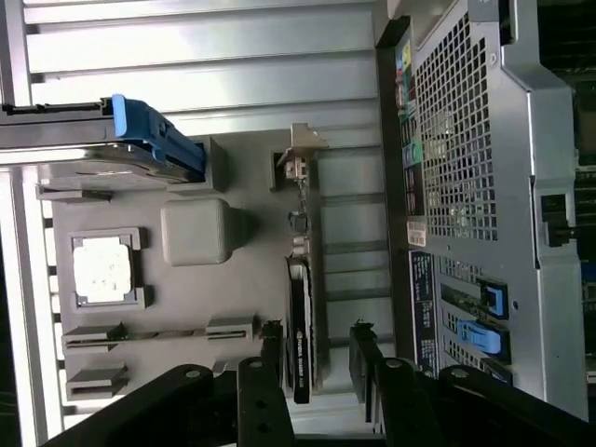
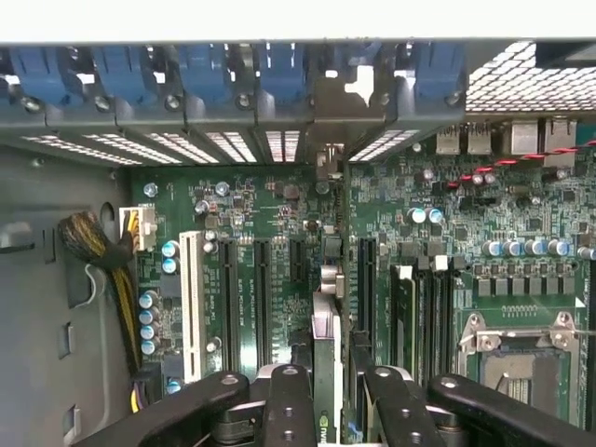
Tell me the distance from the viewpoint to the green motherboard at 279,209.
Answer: 0.215 m
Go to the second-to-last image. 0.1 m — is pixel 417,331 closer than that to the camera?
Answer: no
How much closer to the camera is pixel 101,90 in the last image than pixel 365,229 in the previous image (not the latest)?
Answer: 0.203 m
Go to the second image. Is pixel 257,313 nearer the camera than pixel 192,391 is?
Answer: no
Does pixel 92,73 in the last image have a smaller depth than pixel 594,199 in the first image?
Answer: yes
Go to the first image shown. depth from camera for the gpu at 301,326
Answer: 0.226 m
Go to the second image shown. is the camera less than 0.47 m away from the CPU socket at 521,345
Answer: yes
